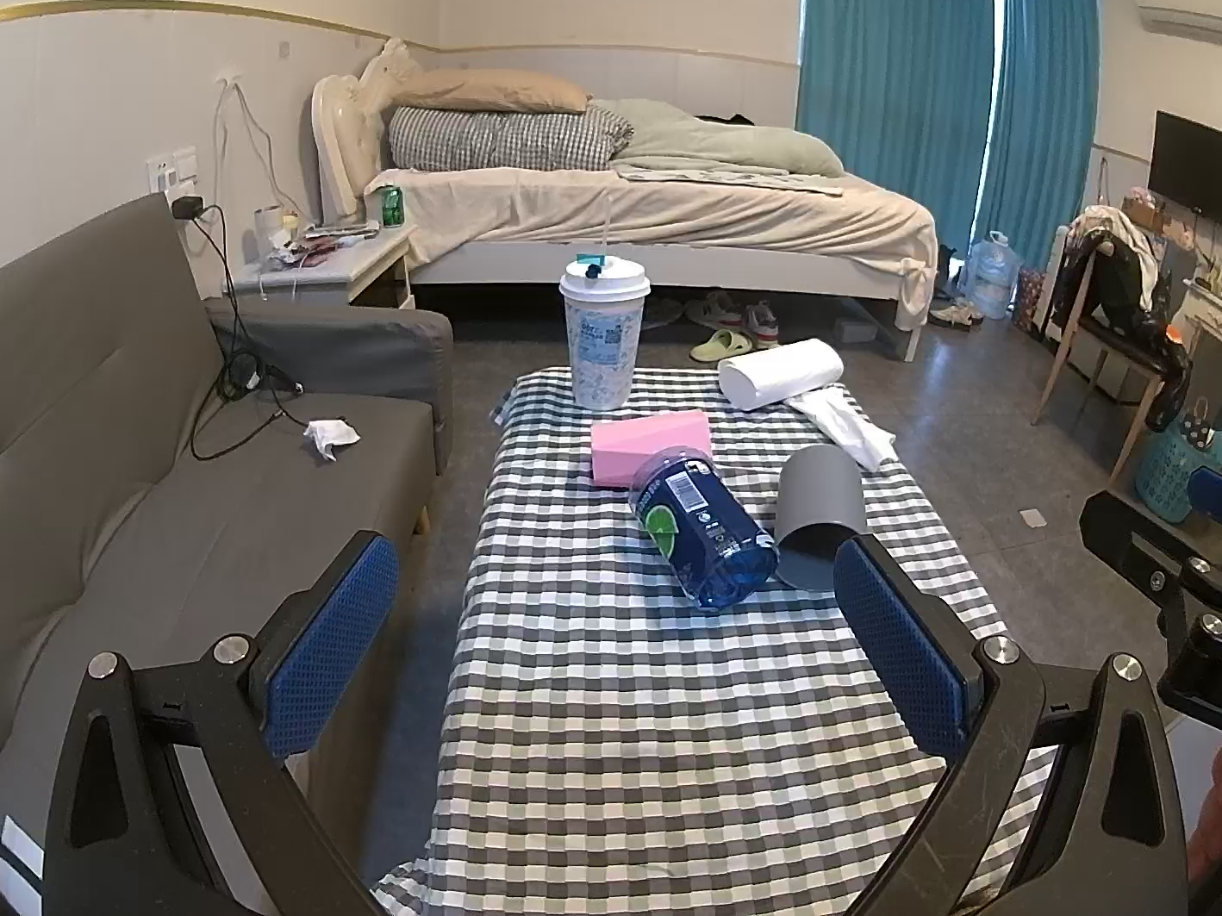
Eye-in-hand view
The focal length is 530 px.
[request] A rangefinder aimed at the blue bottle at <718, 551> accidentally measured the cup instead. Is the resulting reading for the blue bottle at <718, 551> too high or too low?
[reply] too high
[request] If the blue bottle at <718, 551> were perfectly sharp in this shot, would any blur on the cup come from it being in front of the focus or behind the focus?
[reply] behind the focus
